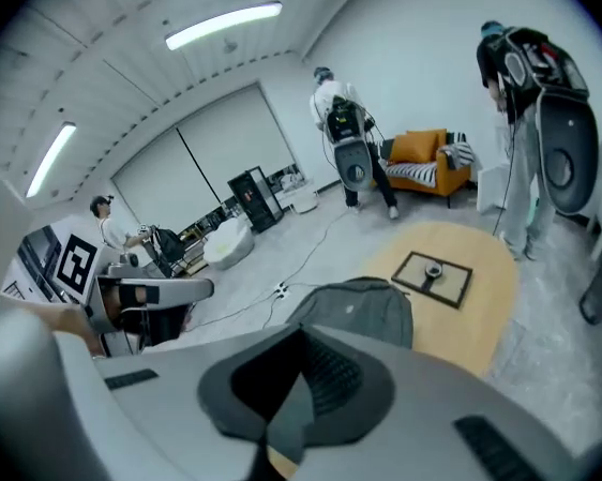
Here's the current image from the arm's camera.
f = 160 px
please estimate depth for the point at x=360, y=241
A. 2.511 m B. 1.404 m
B
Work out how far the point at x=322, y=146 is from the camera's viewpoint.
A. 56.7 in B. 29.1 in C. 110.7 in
C
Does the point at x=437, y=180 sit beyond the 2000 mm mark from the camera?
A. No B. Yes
A
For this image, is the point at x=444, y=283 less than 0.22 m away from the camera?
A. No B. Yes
A
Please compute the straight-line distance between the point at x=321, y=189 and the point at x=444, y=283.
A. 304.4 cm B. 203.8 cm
A
